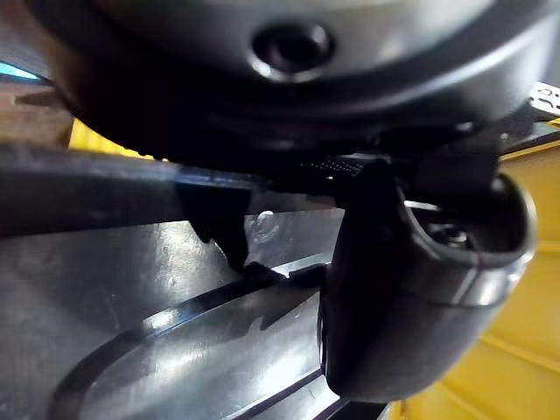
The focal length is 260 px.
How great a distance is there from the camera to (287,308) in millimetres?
123

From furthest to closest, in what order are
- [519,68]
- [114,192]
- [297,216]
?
[297,216], [114,192], [519,68]

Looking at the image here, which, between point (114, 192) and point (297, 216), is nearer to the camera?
point (114, 192)

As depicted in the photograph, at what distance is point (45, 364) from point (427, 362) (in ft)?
0.33

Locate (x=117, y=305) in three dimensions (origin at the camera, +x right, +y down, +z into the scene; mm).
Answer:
(-53, 25, 80)

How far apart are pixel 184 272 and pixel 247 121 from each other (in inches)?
2.33

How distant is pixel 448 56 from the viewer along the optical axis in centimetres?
4.2

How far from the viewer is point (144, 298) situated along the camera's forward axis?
8.4 cm

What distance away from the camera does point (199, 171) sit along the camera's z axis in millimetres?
74

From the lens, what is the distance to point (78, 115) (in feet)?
0.19

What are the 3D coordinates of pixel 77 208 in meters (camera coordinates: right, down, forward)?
(-0.051, -0.004, 0.062)

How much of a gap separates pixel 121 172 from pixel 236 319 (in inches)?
2.85

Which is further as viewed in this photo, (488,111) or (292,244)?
(292,244)

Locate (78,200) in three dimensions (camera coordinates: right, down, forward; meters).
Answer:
(-0.050, -0.006, 0.062)

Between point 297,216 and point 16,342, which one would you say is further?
point 297,216

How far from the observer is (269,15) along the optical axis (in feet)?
0.13

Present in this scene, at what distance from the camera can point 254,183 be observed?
0.09 meters

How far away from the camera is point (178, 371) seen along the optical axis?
0.10 m

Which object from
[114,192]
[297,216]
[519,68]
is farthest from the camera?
[297,216]

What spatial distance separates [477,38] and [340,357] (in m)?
0.07

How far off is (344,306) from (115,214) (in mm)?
63

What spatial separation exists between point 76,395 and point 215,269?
0.06 metres

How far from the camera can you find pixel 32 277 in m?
0.06
